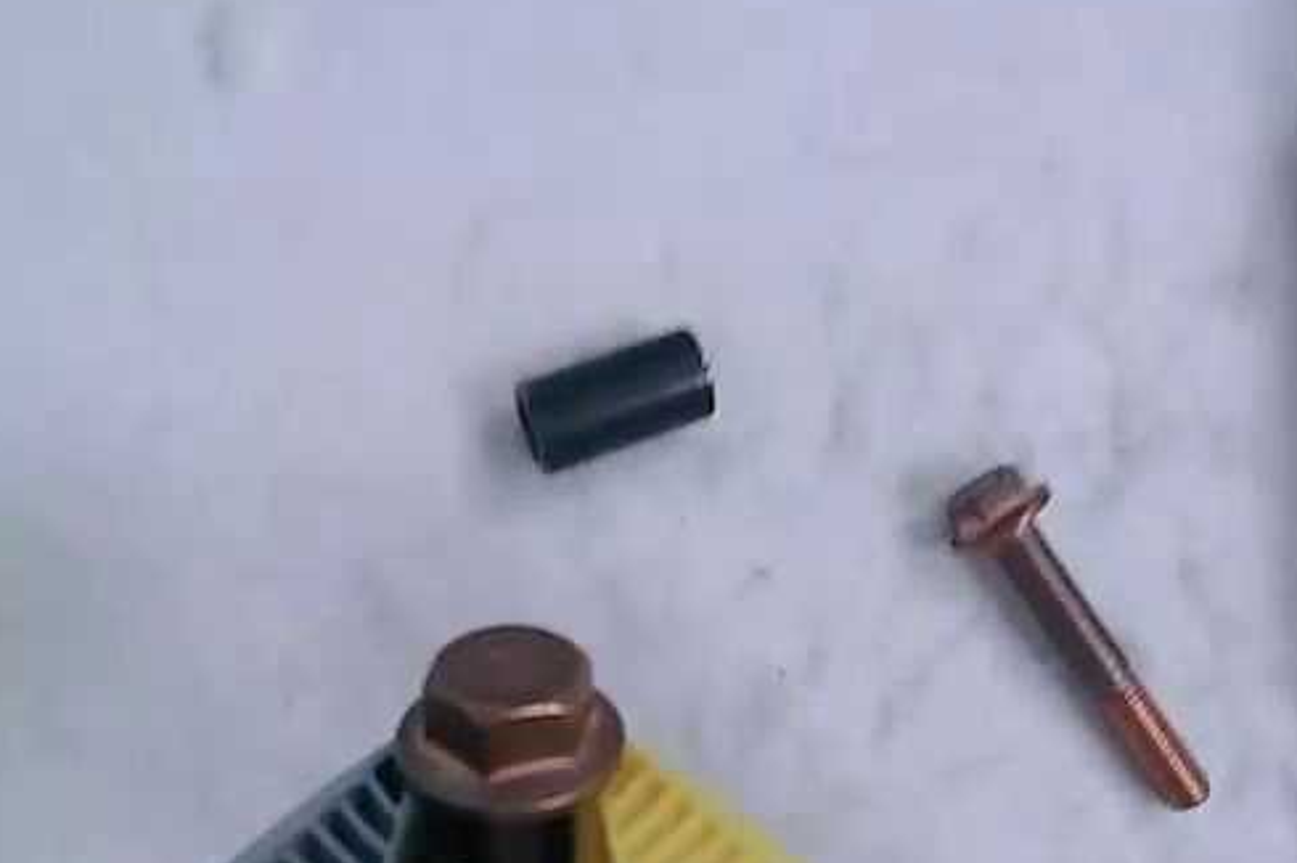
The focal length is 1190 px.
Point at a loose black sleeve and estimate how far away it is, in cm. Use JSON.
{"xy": [615, 401], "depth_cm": 21.6}
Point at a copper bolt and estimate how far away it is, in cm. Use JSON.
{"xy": [509, 721], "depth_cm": 10.8}
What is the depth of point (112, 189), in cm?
23.2
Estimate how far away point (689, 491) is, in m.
0.231
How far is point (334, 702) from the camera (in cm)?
22.3
